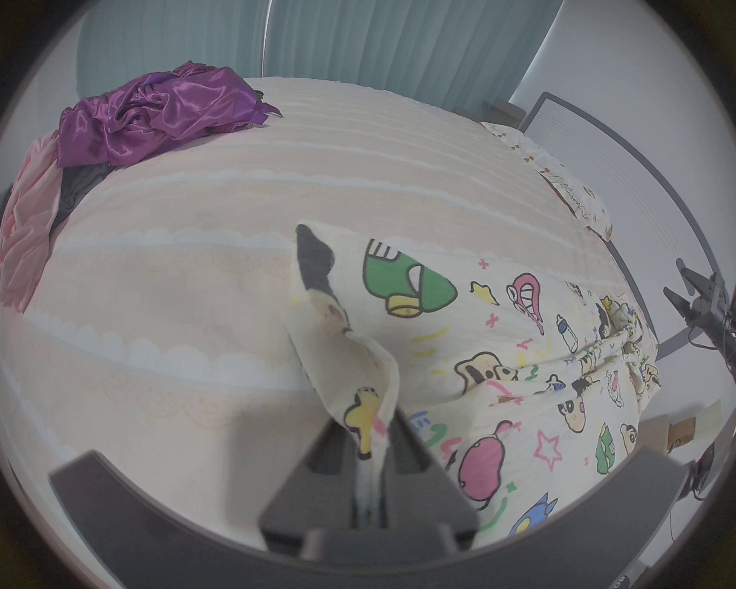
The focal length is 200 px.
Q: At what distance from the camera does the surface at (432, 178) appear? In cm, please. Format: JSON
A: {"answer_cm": 20.3}
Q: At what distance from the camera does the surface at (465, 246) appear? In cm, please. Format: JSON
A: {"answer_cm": 15.0}
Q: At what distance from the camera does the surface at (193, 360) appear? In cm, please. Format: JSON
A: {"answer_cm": 7.0}
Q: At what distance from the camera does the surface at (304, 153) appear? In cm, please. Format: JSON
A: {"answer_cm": 17.3}
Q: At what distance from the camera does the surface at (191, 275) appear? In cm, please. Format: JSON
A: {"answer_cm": 8.9}
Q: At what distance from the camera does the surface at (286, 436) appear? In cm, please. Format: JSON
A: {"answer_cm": 6.6}
